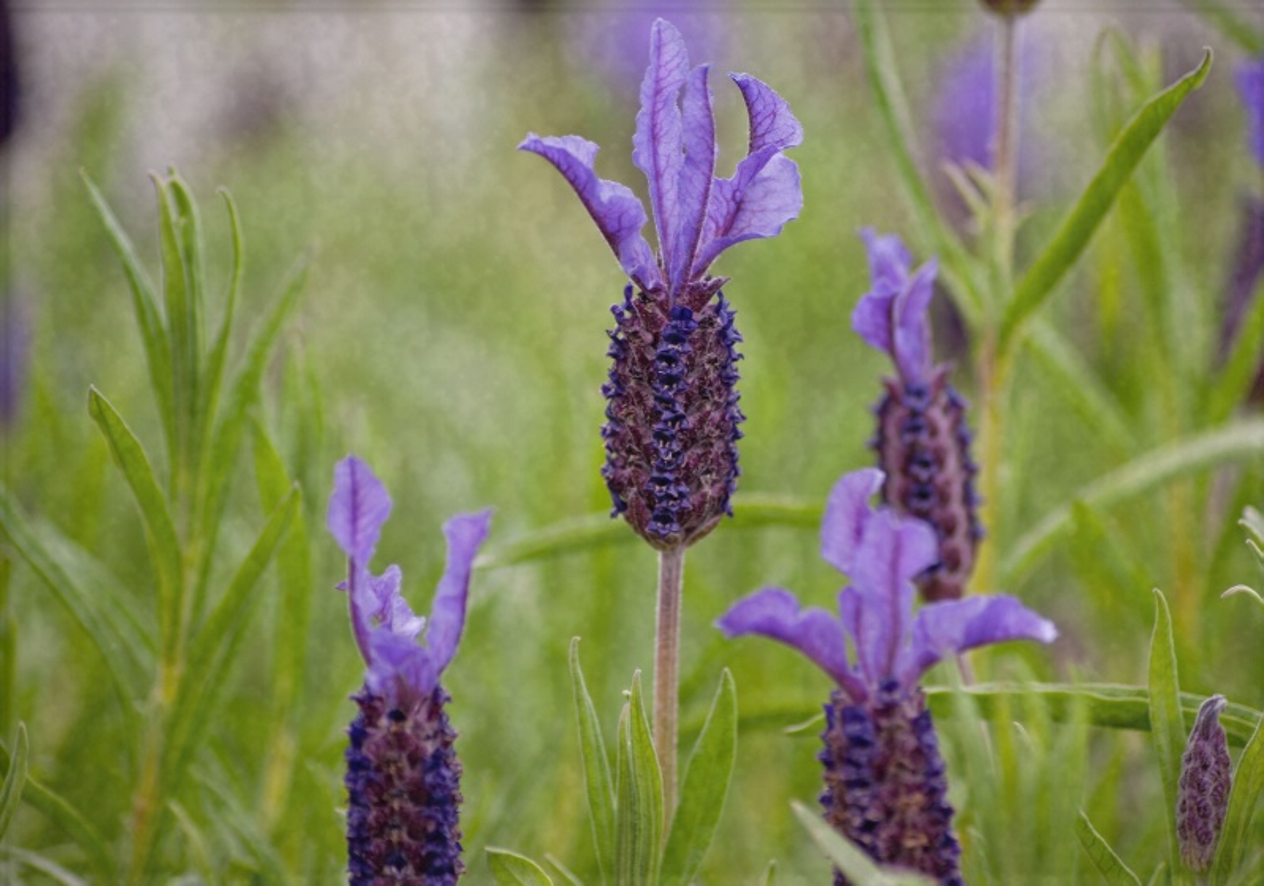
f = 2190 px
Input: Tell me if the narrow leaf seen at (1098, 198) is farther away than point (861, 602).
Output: yes
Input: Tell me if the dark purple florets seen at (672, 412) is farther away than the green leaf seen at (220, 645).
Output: no
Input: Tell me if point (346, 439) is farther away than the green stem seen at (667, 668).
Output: yes
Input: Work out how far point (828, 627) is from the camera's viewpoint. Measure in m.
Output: 0.222 metres.
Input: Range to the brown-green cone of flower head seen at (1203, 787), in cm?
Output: It's about 21.1 centimetres away.
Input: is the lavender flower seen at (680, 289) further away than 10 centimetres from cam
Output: yes
